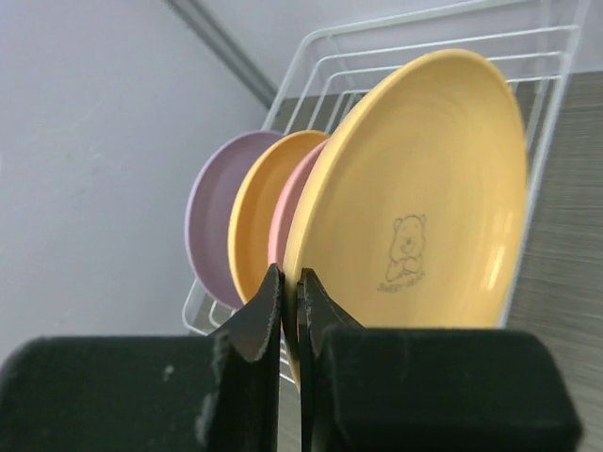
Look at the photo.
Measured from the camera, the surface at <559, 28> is 14 inches away.
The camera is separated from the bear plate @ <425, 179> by 7 inches.
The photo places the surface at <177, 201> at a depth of 21 inches.
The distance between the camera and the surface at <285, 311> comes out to 5 inches.
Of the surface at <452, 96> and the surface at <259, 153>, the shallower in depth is the surface at <452, 96>.
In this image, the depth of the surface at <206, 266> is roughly 14 inches.
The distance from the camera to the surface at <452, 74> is 6 inches.
